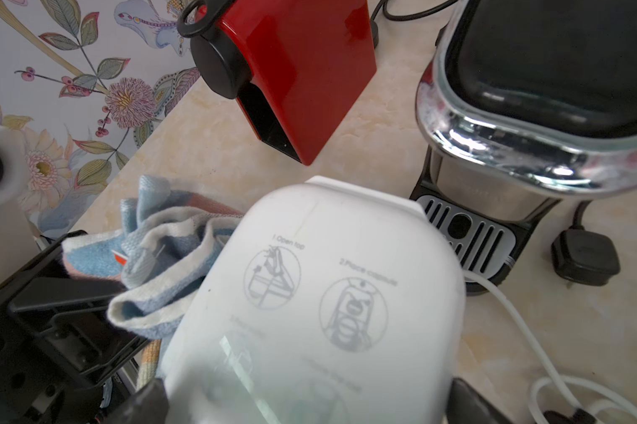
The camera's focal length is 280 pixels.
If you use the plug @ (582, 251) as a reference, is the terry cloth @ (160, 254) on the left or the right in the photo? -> Left
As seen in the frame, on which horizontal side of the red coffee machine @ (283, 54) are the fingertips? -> Right
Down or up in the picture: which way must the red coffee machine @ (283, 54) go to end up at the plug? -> Down
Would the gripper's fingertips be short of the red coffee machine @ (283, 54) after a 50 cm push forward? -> No
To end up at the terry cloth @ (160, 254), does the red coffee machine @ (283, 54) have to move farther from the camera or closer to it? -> Closer
